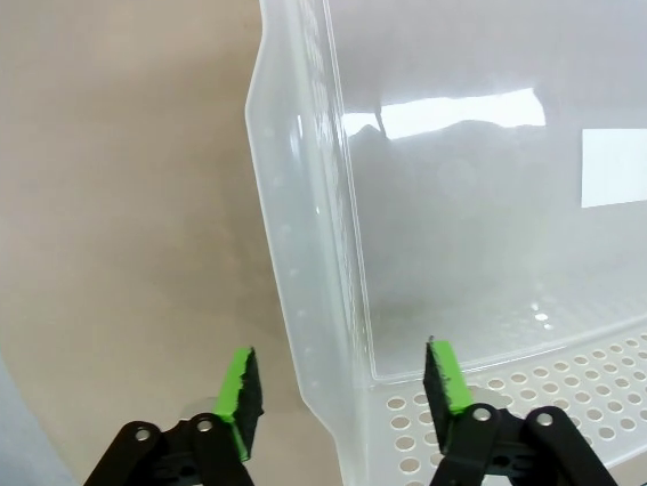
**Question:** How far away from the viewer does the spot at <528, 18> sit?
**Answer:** 5.3 inches.

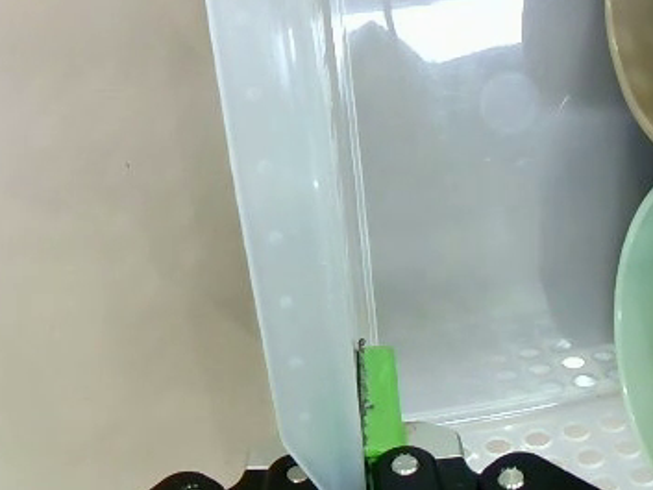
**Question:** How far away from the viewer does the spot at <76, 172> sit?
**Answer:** 6.4 inches.

